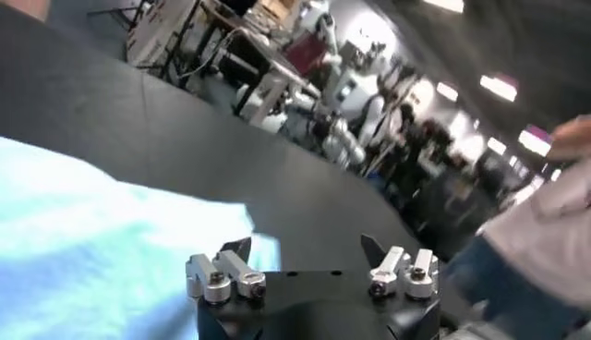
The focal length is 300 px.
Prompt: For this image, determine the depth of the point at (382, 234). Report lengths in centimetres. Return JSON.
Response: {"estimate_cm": 64.8}

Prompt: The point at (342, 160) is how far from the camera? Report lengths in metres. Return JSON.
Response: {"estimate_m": 2.251}

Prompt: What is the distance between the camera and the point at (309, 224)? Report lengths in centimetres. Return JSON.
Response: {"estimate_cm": 47.2}

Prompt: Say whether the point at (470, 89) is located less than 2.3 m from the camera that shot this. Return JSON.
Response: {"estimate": false}

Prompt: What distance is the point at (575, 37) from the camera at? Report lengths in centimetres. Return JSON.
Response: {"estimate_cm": 386.9}

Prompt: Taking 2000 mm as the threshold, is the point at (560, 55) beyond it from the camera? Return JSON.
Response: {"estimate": true}

